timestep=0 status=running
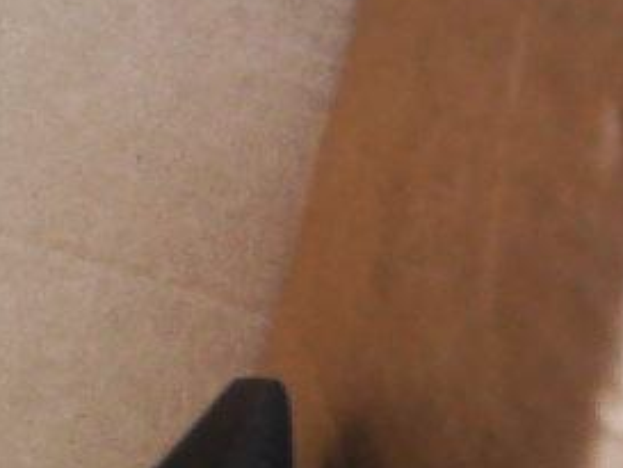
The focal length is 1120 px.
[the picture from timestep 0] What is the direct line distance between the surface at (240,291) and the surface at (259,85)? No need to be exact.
3 cm.
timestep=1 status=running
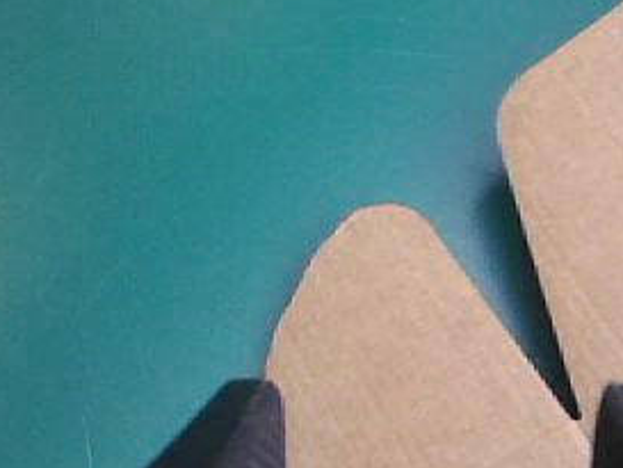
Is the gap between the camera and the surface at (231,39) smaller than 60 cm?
Yes.
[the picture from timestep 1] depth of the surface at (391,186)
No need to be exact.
38 cm.
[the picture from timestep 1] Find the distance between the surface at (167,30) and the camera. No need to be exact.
41 cm.
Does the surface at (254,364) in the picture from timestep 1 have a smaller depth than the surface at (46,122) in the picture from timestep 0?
No.
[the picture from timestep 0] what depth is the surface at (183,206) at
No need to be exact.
16 cm.
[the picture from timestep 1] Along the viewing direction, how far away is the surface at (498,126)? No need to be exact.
37 cm.
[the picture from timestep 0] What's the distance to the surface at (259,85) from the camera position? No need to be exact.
16 cm.
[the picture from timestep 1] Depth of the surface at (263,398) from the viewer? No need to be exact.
12 cm.
